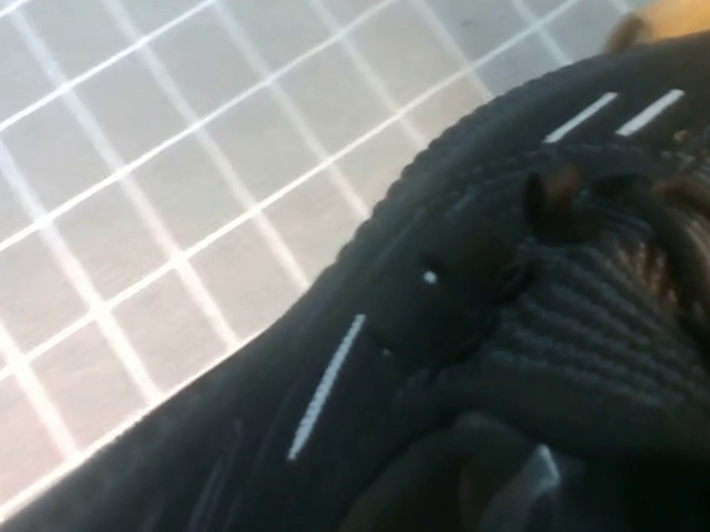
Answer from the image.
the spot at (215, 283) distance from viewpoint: 398 mm
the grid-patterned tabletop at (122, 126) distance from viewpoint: 414 mm
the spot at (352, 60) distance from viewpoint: 422 mm
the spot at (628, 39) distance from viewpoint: 292 mm
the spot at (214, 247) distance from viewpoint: 402 mm
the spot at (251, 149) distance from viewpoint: 412 mm
